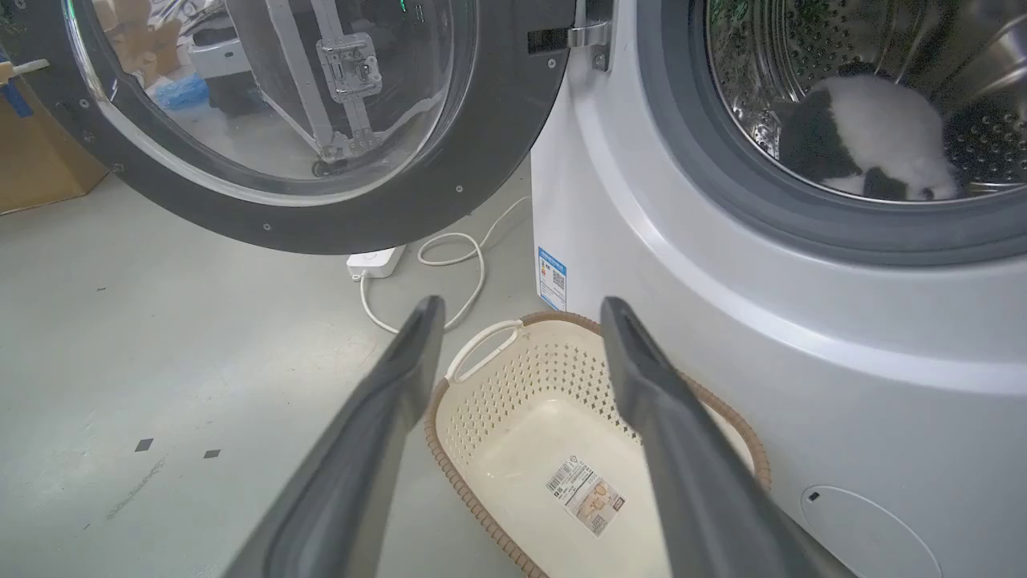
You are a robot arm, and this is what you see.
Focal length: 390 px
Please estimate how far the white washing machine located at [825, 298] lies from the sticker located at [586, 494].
13.1 inches.

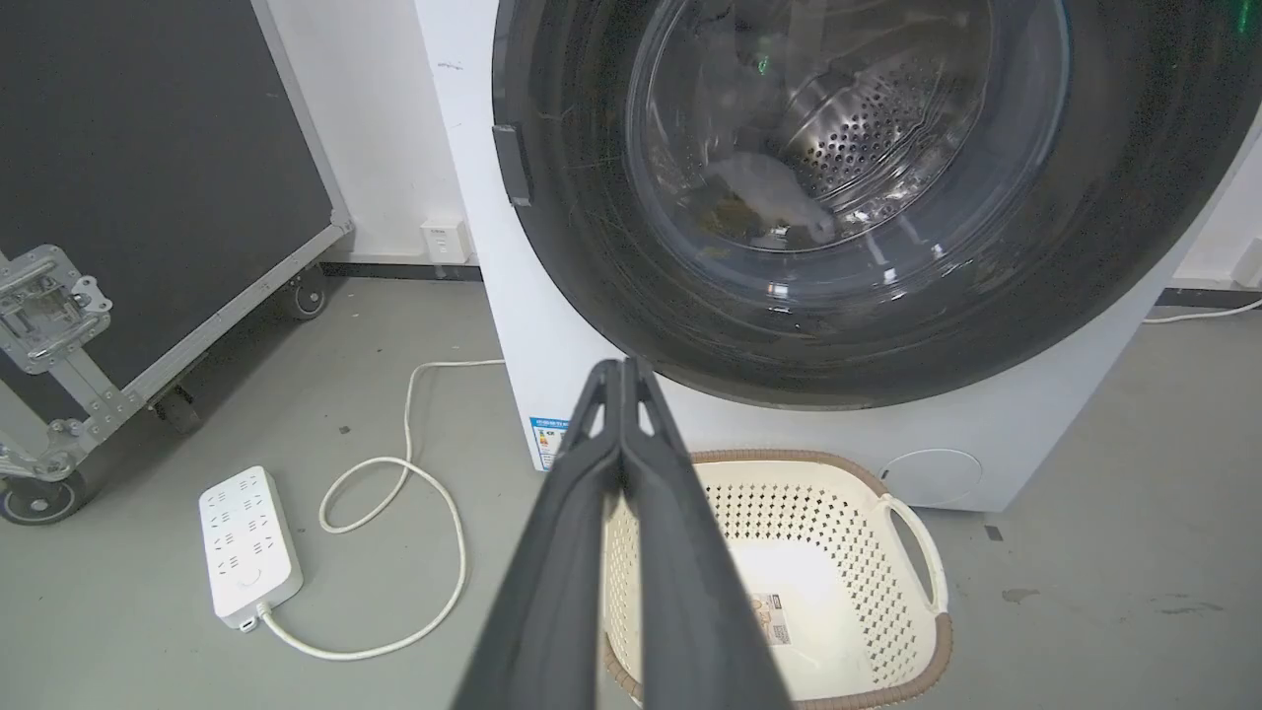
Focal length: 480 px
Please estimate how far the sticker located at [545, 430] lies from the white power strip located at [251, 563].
16.4 inches.

